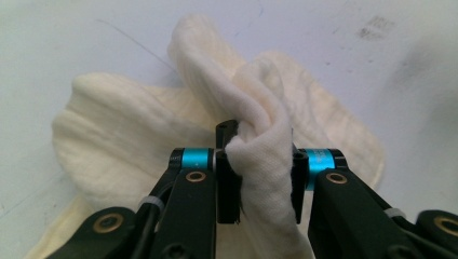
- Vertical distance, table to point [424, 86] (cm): 0
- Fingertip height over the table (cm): 4
